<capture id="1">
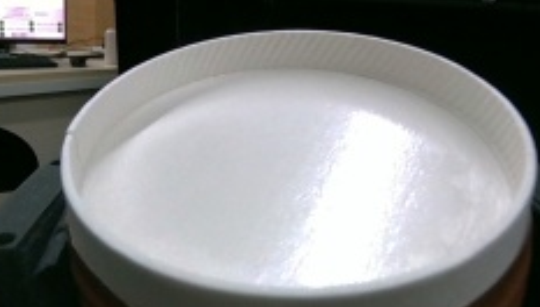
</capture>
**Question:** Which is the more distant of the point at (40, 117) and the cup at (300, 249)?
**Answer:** The point at (40, 117).

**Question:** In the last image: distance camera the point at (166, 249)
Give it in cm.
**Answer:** 6.9 cm.

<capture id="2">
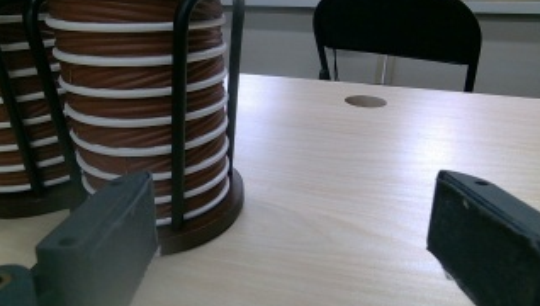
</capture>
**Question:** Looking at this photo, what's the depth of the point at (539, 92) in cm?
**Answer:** 138.3 cm.

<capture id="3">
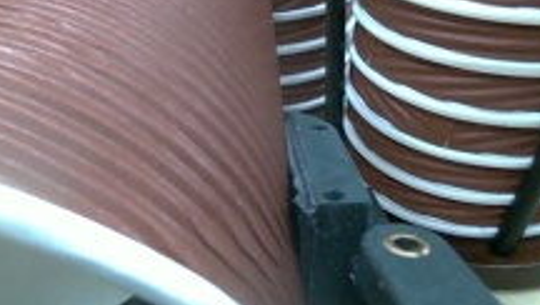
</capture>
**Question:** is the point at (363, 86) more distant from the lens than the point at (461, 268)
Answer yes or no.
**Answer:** Yes.

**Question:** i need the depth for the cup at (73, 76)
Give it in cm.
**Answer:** 6.1 cm.

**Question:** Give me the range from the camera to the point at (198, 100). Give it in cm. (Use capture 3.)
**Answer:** 7.2 cm.

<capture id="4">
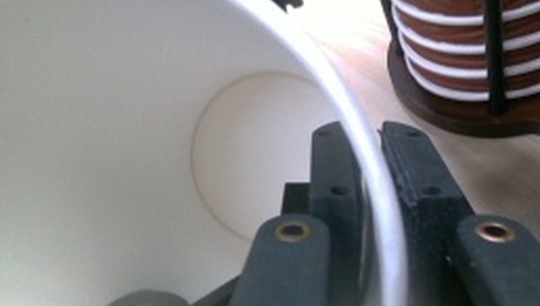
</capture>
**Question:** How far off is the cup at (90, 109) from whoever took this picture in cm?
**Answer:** 16.6 cm.

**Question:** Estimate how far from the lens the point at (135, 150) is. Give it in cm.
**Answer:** 18.3 cm.

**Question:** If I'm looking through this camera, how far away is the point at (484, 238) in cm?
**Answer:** 6.7 cm.

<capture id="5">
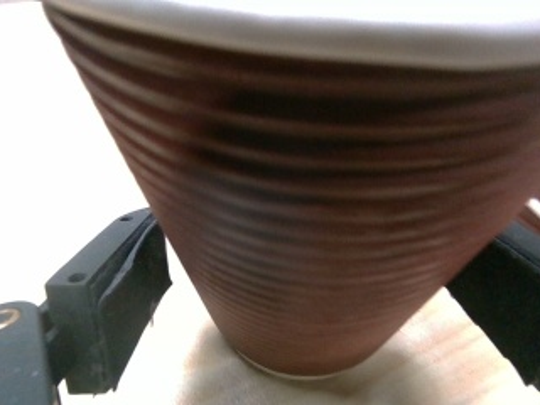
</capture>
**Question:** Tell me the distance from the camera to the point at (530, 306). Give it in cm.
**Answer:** 6.7 cm.

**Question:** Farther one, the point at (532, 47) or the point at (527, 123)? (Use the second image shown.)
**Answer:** The point at (532, 47).

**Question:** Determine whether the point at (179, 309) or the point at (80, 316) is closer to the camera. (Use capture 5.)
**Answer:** The point at (80, 316).

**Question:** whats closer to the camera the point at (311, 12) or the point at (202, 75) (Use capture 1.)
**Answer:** The point at (202, 75).

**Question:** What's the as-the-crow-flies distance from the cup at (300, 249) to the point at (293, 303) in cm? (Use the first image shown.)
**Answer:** 1.6 cm.

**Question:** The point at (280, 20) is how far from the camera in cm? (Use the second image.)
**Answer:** 156.1 cm.

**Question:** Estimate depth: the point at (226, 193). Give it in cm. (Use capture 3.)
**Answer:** 6.6 cm.

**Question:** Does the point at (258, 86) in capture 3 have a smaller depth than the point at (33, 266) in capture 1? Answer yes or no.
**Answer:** No.

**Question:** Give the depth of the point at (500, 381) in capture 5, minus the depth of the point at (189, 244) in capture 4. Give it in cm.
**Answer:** -8.2 cm.

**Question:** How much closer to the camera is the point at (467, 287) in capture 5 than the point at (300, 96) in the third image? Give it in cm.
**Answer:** 14.7 cm.

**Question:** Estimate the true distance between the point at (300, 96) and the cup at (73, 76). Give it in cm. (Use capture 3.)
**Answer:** 17.6 cm.

